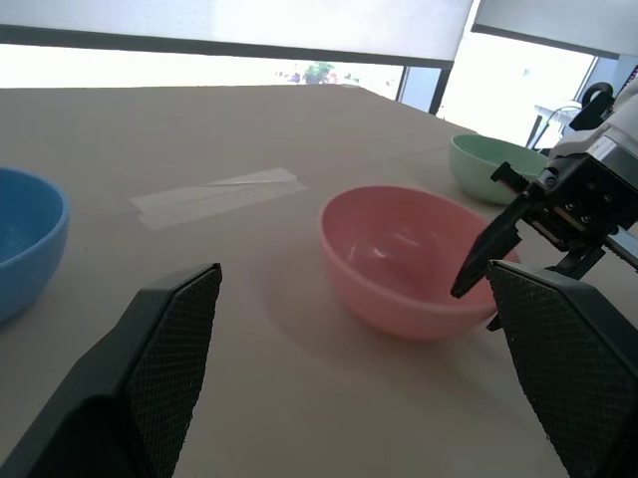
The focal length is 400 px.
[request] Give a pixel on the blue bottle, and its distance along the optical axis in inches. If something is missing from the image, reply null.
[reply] null
[request] Which is at less depth: the pink bowl located at 399,259 or the spot at pixel 261,185? If something is missing from the image, reply null.
[reply] the pink bowl located at 399,259
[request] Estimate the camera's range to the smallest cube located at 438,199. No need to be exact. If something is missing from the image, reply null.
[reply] null
